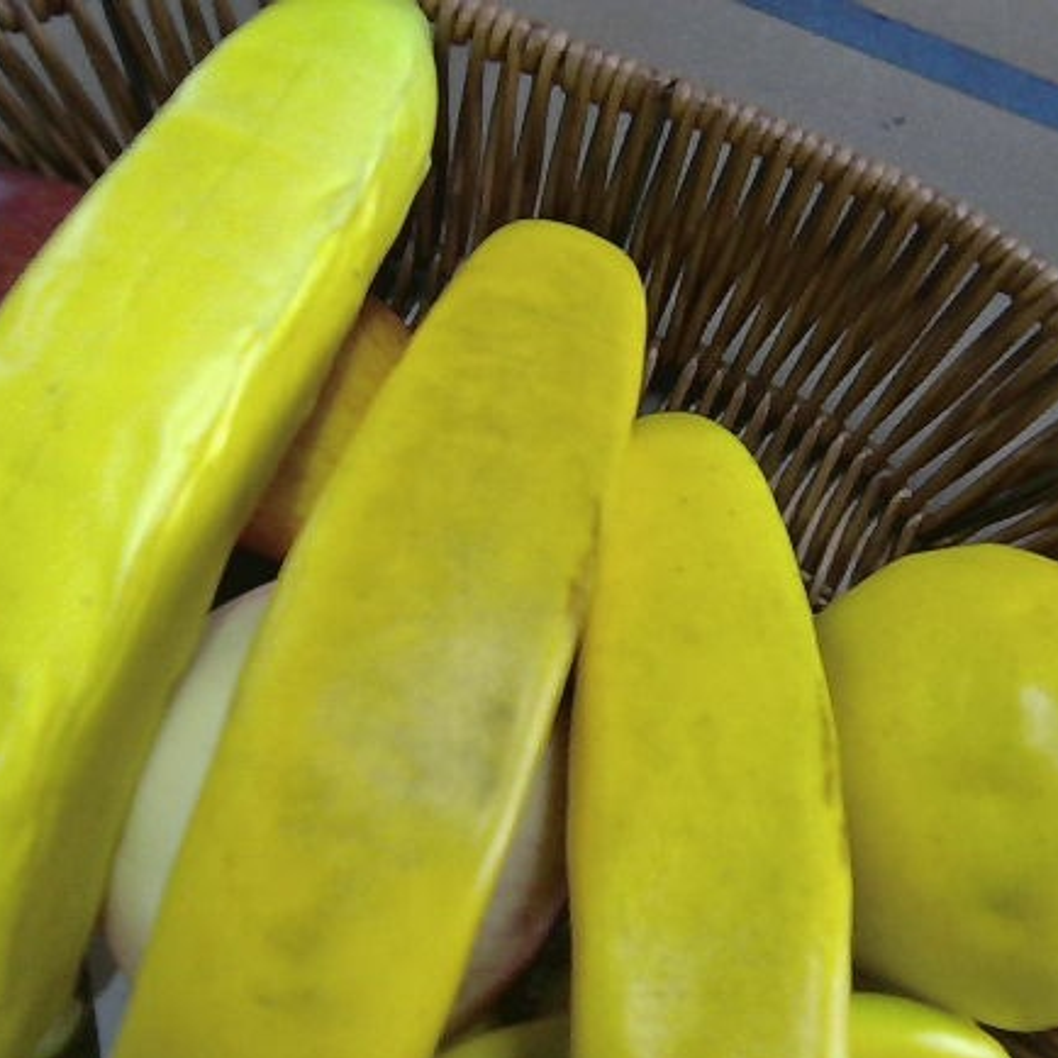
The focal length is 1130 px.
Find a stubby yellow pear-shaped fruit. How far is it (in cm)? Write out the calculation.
Position in the image: (1042, 864)
Edge pixels: (998, 547), (1055, 1024)
Size in the image = sqrt((1055 - 998)**2 + (1024 - 547)**2) = 480 px
Actual size ~ 7.3 cm
Depth = focal length * actual size / size in the image = 1130 * 7.3 / 480 = 17.2 cm
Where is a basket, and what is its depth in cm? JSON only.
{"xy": [927, 391], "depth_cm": 22.2}
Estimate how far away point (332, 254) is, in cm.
16.0
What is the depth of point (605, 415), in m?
0.165
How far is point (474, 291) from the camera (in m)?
0.178
